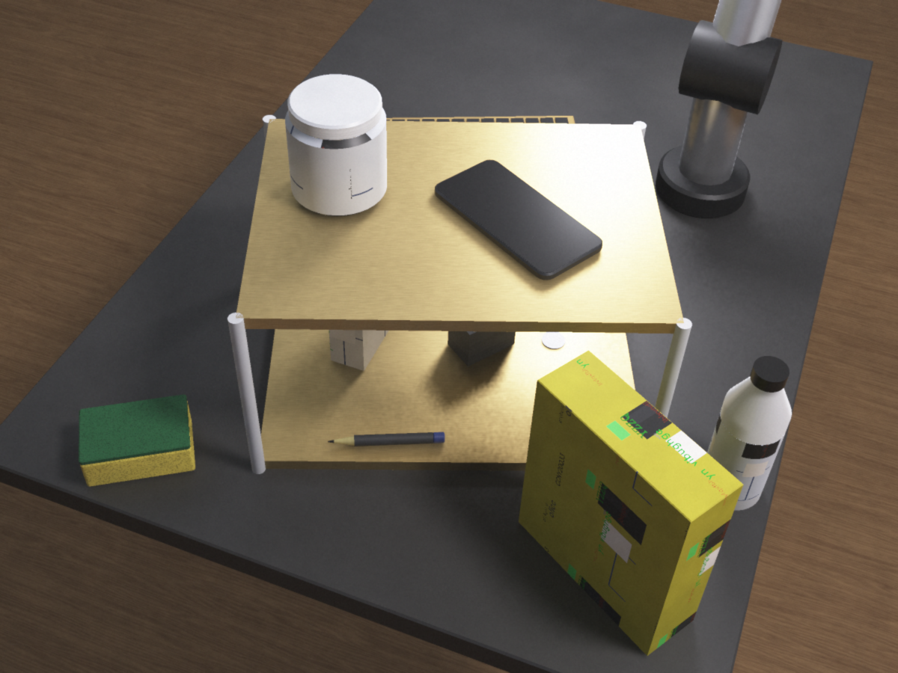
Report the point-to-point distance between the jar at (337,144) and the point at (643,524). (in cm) 39.9 centimeters
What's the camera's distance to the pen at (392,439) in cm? 104.9 centimeters
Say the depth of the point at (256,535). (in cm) 99.7 centimeters
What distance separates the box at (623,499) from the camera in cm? 84.5 centimeters
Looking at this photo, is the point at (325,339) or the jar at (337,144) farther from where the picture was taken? the point at (325,339)
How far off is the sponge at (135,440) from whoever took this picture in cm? 101.8 centimeters
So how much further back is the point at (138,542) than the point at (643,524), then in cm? 103.7 centimeters
